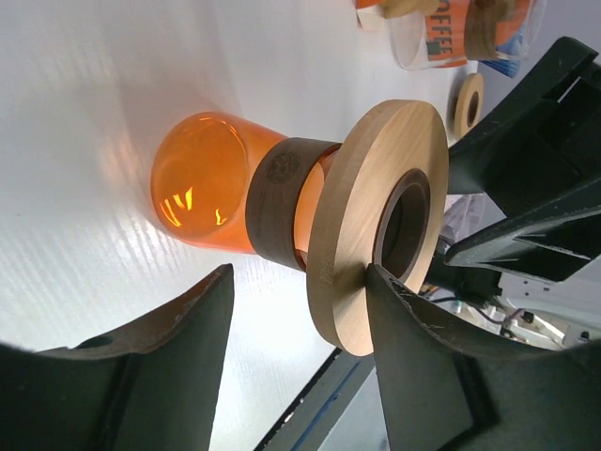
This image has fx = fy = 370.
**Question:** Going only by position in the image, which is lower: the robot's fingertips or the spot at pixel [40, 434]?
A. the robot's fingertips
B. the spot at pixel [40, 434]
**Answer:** B.

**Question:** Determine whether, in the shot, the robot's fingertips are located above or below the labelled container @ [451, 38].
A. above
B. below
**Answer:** B.

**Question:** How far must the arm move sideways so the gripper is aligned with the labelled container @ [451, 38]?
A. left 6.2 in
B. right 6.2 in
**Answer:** B.

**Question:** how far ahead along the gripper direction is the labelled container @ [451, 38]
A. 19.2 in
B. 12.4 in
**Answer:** B.

